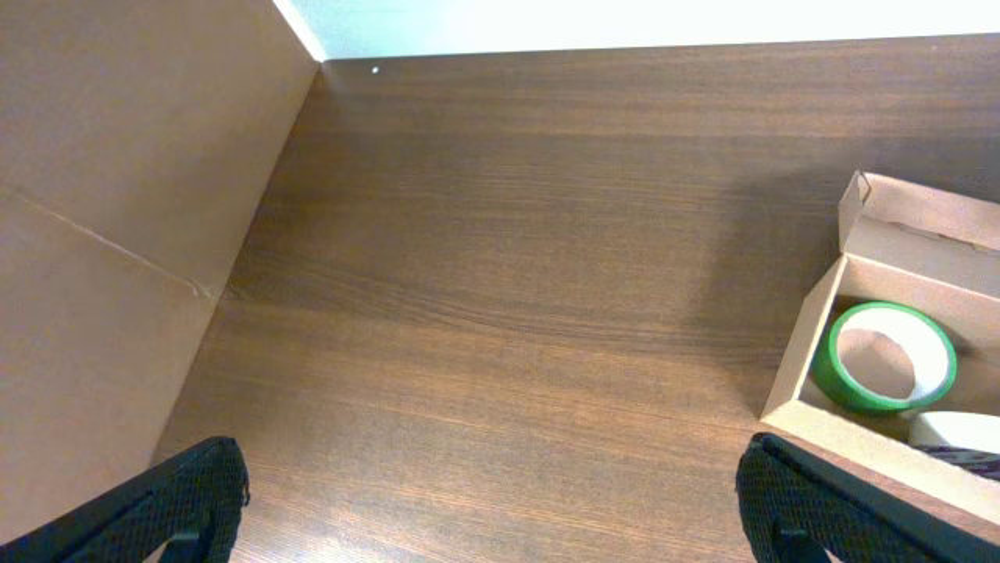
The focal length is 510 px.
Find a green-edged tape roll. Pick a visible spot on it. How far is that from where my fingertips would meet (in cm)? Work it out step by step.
Where the fingertips would meet: at (496, 462), depth: about 9.5 cm
Green-edged tape roll: at (883, 318), depth: about 44.2 cm
Ahead = object depth - fingertip depth = 44.2 - 9.5 = 34.7 cm
Right of the fingertips: about 33.7 cm
Down from the fingertips: about -0.3 cm
Total distance = sqrt(ahead^2 + right^2 + down^2) = sqrt(34.7^2 + 33.7^2 + (-0.3)^2) = 48.4 cm
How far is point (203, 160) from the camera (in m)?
0.632
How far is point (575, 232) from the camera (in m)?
0.589
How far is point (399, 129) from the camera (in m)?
0.724
